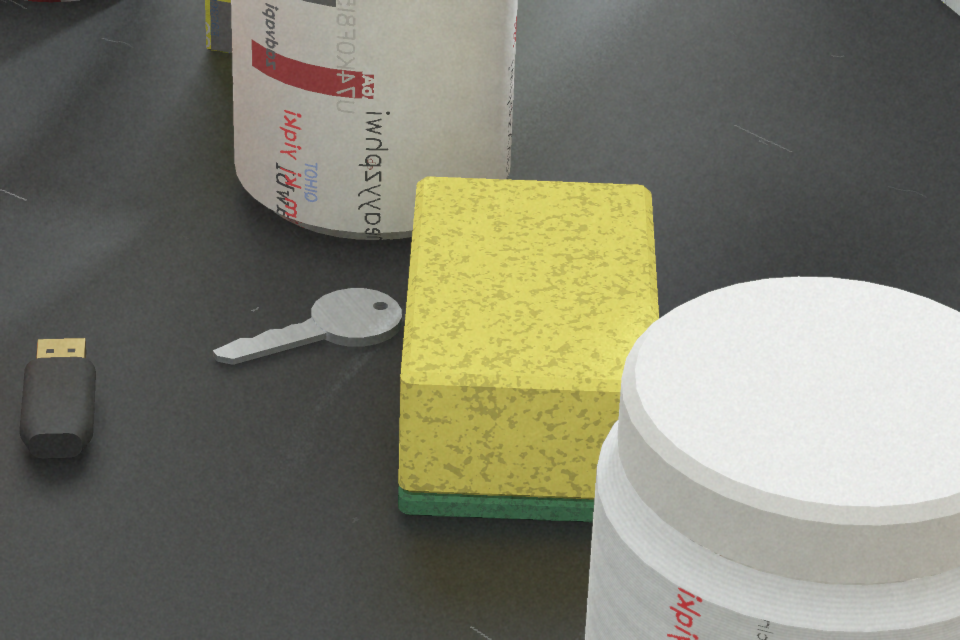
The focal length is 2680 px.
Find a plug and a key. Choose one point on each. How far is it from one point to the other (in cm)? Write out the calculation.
Plug: pixel (58, 399), depth: about 64.9 cm
Key: pixel (327, 322), depth: about 69.4 cm
Difference across the image: about 6.5 cm
Depth difference = 69.4 - 64.9 = 4.5 cm
Distance = sqrt(difference across the image^2 + depth difference^2) = sqrt(6.5^2 + 4.5^2) = 7.9 cm
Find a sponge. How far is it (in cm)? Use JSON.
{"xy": [518, 342], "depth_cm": 62.2}
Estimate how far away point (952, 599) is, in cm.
40.9
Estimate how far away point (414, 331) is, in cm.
62.4
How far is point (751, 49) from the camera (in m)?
0.84
